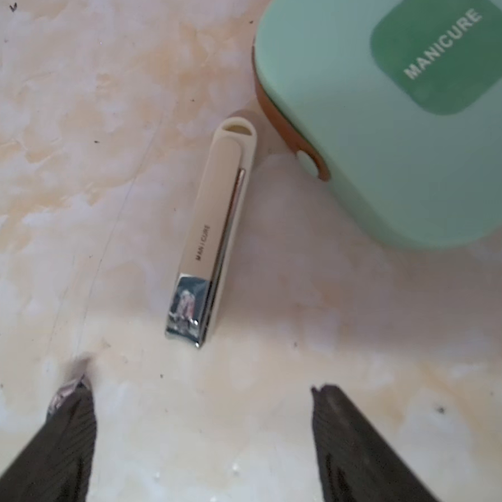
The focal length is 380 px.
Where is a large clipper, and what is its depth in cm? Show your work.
Location: (210, 233)
Opposite edges: (185, 340), (240, 117)
Size in the image = sqrt((240 - 185)^2 + (340 - 117)^2) = 230 px
True size: about 9.1 cm
Depth = focal length * true size / size in the image = 380 * 9.1 / 230 = 15.0 cm
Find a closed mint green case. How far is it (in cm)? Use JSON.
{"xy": [466, 59], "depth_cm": 13.1}
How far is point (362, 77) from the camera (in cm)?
13.7
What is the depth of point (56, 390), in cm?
16.4
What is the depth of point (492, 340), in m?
0.139
